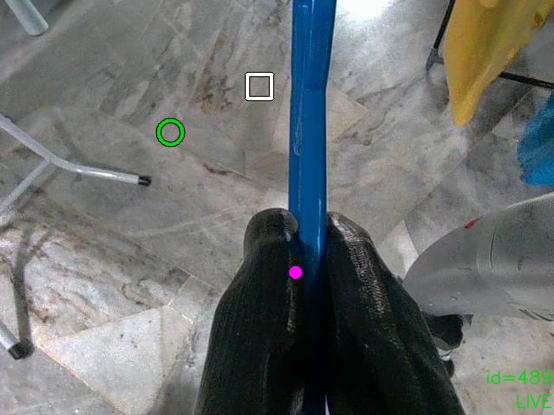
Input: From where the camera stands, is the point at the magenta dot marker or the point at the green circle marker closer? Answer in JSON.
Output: {"answer": "point at the magenta dot marker"}
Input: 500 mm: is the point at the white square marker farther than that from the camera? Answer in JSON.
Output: {"answer": true}
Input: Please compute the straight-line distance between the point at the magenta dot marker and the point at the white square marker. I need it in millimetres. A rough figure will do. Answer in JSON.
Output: {"answer_mm": 1161}
